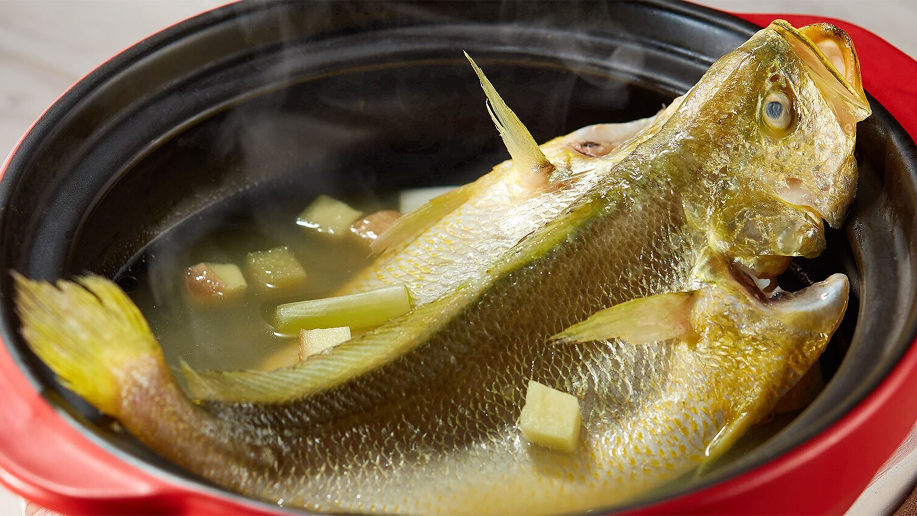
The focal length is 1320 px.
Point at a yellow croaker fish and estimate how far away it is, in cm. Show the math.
Location: (531, 309)
Opposite edges: (159, 451), (852, 194)
Apparent span = √((852 - 159)² + (451 - 194)²) = 739 px
True span ≈ 20.9 cm
Distance from the camera = focal length × true span / apparent span = 1320 × 20.9 / 739 = 37.3 cm
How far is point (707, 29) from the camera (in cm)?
48.2
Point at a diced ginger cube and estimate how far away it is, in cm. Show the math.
Location: (550, 418)
Opposite edges: (528, 382), (573, 451)
Apparent span = √((573 - 528)² + (451 - 382)²) = 82 px
True span ≈ 2.3 cm
Distance from the camera = focal length × true span / apparent span = 1320 × 2.3 / 82 = 37.0 cm
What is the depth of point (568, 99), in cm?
51.1
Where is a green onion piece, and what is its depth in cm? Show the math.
Location: (345, 310)
Opposite edges: (274, 320), (410, 300)
Apparent span = √((410 - 274)² + (320 - 300)²) = 137 px
True span ≈ 4.4 cm
Distance from the camera = focal length × true span / apparent span = 1320 × 4.4 / 137 = 42.4 cm
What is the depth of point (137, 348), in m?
0.331
